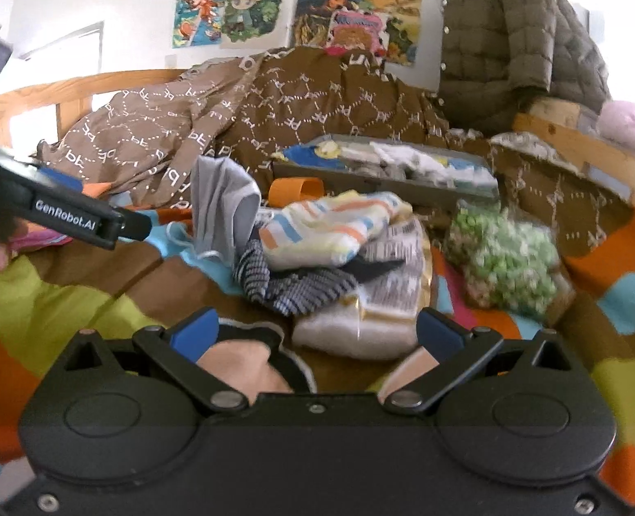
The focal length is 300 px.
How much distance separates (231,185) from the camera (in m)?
0.247

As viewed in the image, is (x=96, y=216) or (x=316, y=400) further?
(x=96, y=216)

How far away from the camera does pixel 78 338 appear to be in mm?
71

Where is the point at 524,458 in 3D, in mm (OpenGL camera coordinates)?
(36, -35, -34)

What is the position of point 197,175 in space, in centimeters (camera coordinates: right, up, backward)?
(-11.3, 7.7, -26.3)

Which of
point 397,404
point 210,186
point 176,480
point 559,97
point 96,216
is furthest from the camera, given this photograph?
point 559,97

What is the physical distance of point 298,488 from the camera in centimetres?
3.7

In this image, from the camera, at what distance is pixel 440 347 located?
100 millimetres

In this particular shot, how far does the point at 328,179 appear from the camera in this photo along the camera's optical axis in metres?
0.461

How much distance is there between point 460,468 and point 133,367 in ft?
0.290

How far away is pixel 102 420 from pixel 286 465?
0.125ft

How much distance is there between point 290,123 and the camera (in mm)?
673

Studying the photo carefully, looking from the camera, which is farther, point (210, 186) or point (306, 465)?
point (210, 186)

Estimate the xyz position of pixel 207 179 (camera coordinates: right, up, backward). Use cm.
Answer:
(-10.1, 7.1, -25.8)

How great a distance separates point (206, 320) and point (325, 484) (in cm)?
8.9

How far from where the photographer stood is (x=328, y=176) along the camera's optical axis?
0.459 m

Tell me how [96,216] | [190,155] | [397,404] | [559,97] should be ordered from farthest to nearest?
[559,97] → [190,155] → [96,216] → [397,404]

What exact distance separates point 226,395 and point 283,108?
741 millimetres

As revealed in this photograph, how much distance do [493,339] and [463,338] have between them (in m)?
0.011

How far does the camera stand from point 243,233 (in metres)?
0.256

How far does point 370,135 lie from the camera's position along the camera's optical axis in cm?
71.1

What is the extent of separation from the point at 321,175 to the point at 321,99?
380mm

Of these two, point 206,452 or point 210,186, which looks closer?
point 206,452
